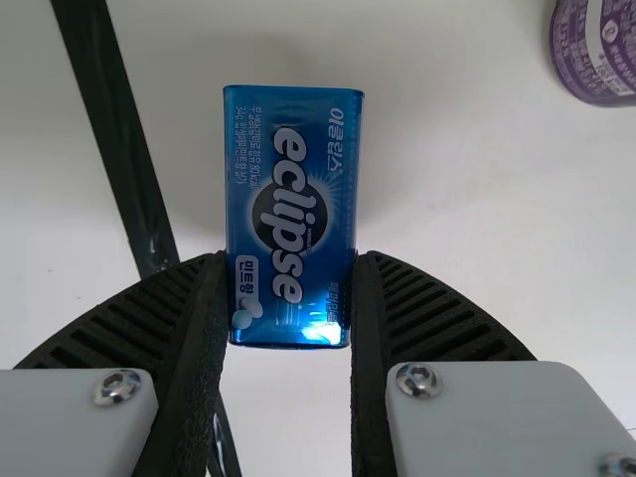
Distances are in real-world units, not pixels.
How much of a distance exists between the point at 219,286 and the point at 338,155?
46 millimetres

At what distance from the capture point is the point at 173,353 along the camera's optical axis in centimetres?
7.6

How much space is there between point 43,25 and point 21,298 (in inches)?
4.20

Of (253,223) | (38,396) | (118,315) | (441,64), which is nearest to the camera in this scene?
(38,396)

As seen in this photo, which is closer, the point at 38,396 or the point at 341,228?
the point at 38,396

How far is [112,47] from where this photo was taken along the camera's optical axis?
140 mm

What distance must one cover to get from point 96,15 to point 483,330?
0.161 metres

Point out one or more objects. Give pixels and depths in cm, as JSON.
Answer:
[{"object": "blue box", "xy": [291, 214], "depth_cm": 10.6}]

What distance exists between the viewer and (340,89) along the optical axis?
0.100 meters

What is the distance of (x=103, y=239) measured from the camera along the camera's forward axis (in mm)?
157

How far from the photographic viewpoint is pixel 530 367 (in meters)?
0.064

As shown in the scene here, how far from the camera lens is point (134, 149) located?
0.150 meters

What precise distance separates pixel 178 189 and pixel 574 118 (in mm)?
164

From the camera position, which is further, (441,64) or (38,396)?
(441,64)

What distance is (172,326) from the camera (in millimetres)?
86

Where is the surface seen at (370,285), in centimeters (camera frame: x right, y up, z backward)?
(1.3, -1.2, -9.9)

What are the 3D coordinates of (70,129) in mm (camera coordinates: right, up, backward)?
(-94, 41, -146)

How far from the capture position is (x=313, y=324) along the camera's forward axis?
0.367 feet
